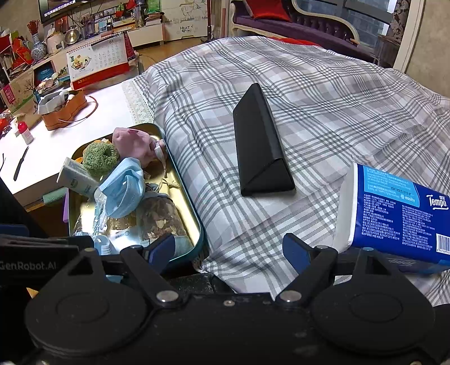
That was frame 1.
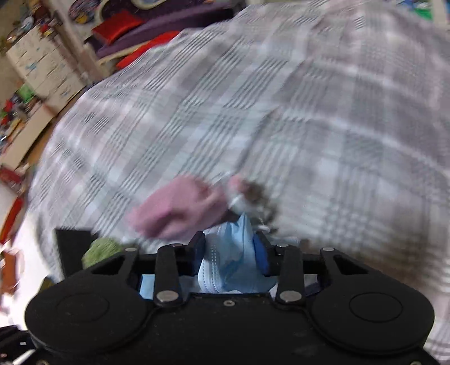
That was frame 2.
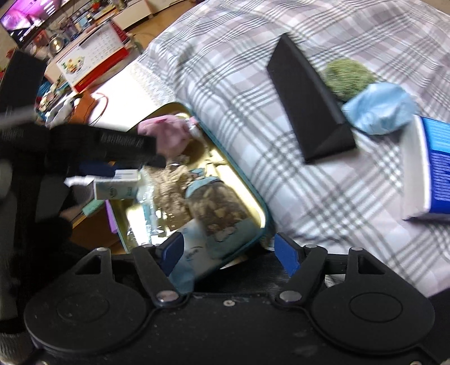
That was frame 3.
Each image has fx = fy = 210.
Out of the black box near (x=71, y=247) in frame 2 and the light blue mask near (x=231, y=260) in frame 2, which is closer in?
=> I'd say the light blue mask.
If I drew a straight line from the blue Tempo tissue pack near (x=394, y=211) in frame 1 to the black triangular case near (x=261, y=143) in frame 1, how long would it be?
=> The distance is about 16.2 cm.
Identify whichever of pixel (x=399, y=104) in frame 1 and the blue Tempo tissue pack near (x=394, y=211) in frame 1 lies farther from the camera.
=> Pixel (x=399, y=104) in frame 1 is the farther one.
